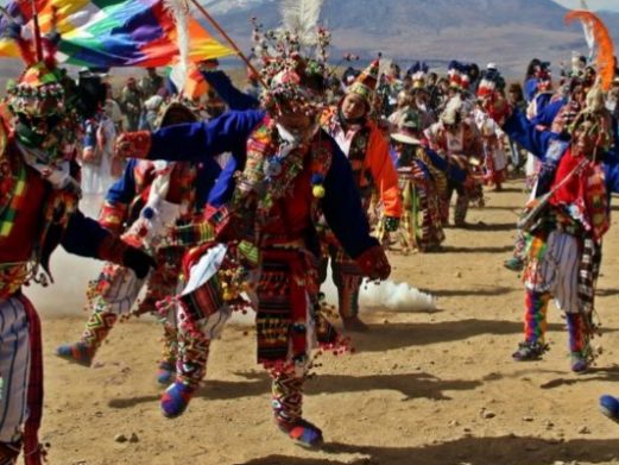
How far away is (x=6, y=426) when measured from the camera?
454 cm

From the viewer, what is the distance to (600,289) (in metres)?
11.7

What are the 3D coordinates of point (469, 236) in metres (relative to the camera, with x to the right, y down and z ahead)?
(2.27, 0.05, 15.60)

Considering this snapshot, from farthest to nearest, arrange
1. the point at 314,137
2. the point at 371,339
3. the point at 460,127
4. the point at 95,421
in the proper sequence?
the point at 460,127, the point at 371,339, the point at 95,421, the point at 314,137

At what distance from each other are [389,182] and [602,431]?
2198mm

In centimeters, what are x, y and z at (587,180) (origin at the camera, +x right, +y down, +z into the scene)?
(196, -37, 772)

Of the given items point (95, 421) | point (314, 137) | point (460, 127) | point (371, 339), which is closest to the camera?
point (314, 137)

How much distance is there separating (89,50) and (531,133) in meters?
5.02

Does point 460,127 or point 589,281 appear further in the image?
point 460,127

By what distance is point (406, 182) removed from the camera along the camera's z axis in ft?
42.9

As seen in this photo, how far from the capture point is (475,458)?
20.8 ft

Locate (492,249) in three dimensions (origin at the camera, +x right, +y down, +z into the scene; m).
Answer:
(2.39, 0.22, 14.42)

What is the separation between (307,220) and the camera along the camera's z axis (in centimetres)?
610

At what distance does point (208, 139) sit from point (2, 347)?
1.84 metres

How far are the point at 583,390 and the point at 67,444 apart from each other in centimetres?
345

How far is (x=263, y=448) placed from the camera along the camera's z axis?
21.3ft

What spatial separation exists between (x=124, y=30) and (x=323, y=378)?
462 centimetres

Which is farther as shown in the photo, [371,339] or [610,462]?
[371,339]

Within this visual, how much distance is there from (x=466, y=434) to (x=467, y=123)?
9.91 meters

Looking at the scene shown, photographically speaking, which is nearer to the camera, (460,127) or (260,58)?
(260,58)

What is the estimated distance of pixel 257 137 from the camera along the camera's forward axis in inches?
235

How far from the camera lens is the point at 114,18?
11173 millimetres

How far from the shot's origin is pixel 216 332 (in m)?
6.49
